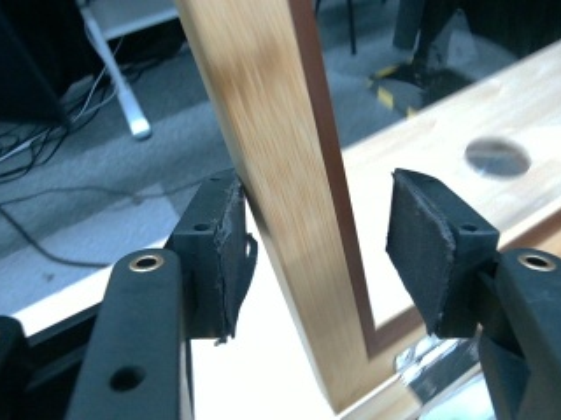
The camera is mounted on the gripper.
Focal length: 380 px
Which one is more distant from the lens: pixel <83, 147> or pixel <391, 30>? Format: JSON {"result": "pixel <391, 30>"}
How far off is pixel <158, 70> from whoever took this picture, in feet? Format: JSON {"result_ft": 6.1}
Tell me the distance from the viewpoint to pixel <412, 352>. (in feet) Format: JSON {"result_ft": 0.5}
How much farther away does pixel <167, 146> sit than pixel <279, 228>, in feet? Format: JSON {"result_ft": 4.5}
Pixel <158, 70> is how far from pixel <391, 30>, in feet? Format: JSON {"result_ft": 3.7}
